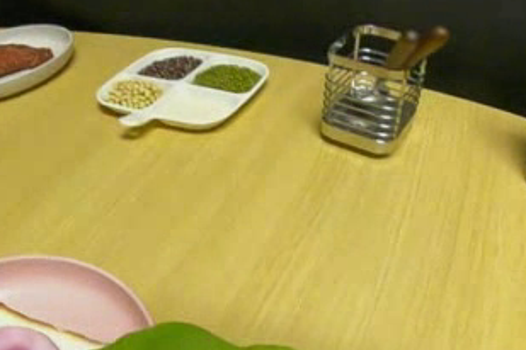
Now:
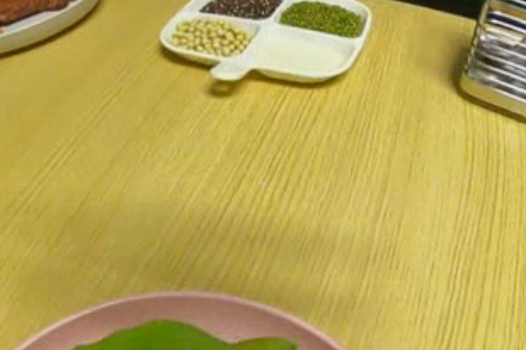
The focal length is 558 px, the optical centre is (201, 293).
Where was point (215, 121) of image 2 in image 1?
[118, 157]
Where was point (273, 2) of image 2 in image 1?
[193, 65]
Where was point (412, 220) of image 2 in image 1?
[236, 226]
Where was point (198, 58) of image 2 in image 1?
[119, 110]
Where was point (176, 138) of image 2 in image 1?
[86, 169]
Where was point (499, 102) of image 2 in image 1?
[351, 142]
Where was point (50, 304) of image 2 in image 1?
out of view
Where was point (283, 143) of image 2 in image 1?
[160, 173]
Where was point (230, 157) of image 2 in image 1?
[119, 182]
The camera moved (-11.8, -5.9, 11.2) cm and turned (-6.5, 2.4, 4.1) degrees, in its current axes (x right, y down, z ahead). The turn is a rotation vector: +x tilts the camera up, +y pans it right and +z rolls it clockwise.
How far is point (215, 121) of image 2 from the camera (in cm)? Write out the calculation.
Same point in image 1: (118, 157)
Lens distortion: too large to triangulate
Depth by eye ≈ 36.0 cm
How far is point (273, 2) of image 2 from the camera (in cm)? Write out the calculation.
Same point in image 1: (193, 65)
Lens distortion: too large to triangulate
Depth by eye ≈ 43.4 cm
